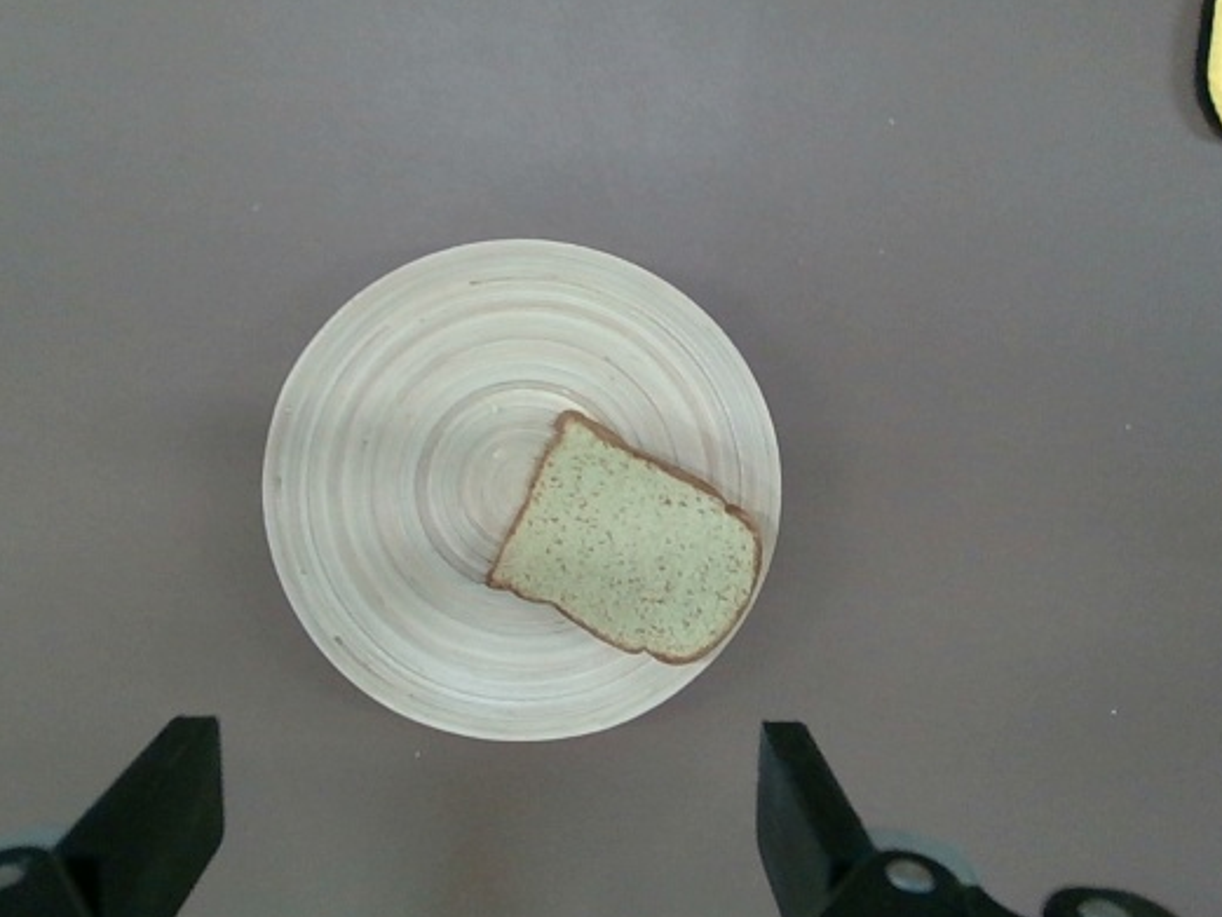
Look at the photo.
Width-wise, the bread at pixel (x=625, y=542) comes in at 138 mm.
From the lens, the plate at pixel (x=421, y=402) is about 536 mm away.
